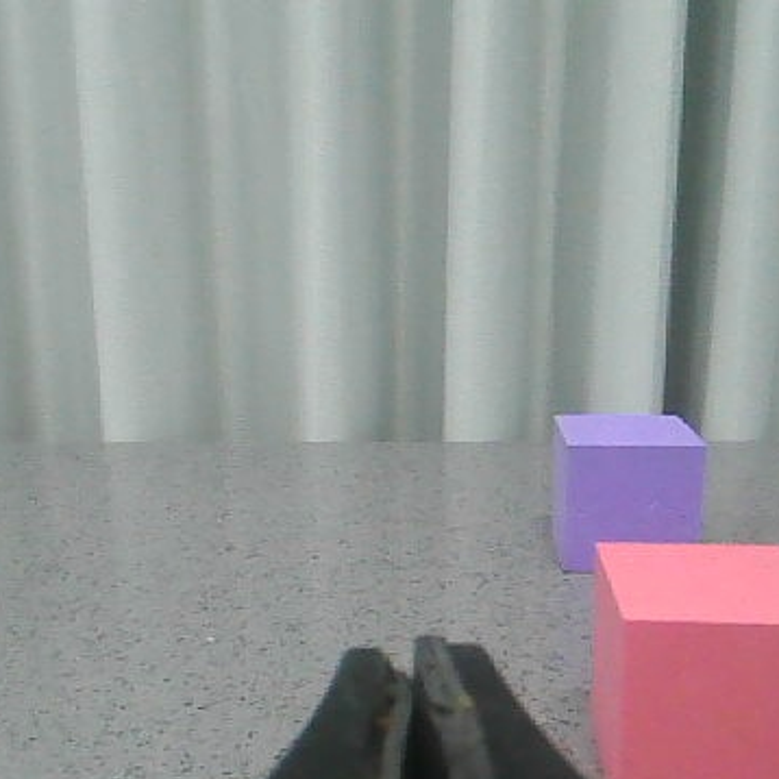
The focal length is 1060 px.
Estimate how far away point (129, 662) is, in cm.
39.5
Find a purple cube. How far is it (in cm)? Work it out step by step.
Pixel: (627, 468)
Edge pixels: (555, 492), (701, 492)
Apparent span = 701 - 555 = 146 px
Actual span ≈ 6.3 cm
Depth = focal length * actual span / apparent span = 1060 * 6.3 / 146 = 45.7 cm
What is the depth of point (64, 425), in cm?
74.9
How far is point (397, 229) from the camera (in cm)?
71.1
